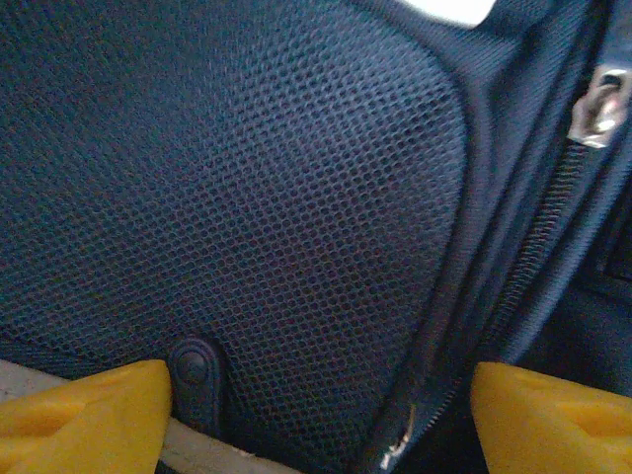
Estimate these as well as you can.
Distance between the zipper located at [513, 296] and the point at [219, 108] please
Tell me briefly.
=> Around 3.2 in, point to point.
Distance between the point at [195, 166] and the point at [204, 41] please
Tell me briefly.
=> Somewhere around 1.0 in.
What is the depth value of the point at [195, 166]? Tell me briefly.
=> I'd estimate 3.4 in.
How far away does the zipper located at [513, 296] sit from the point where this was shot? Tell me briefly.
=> That's 3.7 in.
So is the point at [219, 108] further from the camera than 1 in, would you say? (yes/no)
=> Yes
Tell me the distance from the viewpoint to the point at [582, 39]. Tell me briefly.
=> Depth: 3.3 in.
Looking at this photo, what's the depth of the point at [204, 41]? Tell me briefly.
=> Around 3.3 in.
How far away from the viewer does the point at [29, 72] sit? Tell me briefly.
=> The camera is 3.4 in from the point at [29, 72].
